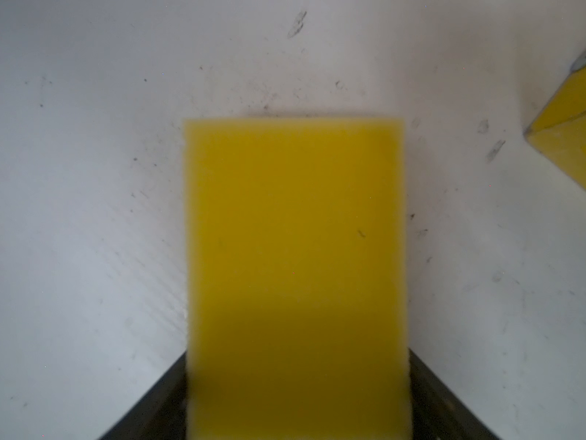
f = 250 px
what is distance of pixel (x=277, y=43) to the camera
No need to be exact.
The depth is 10 cm.
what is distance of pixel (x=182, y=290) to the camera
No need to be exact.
The depth is 11 cm.
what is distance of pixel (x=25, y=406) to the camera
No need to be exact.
The depth is 11 cm.
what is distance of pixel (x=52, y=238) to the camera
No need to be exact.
The depth is 11 cm.
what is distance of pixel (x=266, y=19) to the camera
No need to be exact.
The depth is 10 cm.
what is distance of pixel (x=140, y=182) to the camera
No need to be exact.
The depth is 11 cm.
